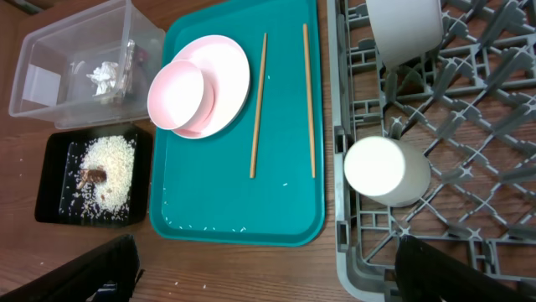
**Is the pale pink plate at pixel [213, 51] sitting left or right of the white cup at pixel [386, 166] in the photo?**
left

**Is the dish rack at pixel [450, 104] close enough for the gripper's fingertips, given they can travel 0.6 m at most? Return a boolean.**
True

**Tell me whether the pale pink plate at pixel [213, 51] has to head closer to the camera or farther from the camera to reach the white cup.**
closer

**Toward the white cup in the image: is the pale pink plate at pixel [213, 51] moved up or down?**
down

